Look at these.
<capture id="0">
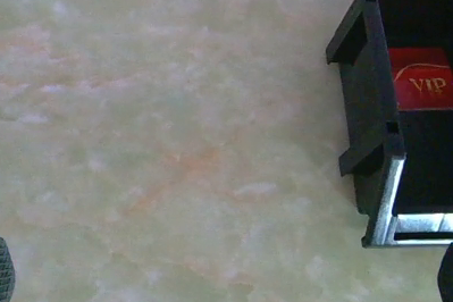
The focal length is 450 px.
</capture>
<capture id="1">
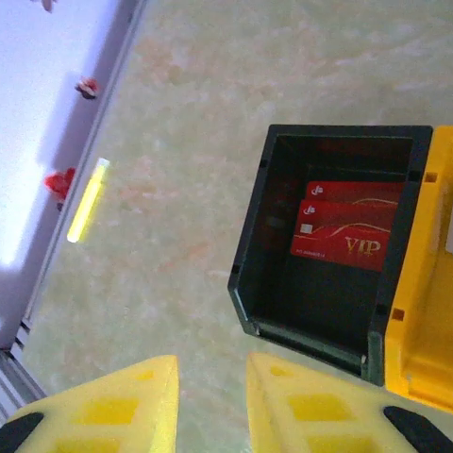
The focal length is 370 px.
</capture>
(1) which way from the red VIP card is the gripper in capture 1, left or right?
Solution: left
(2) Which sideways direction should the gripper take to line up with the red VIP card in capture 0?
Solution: right
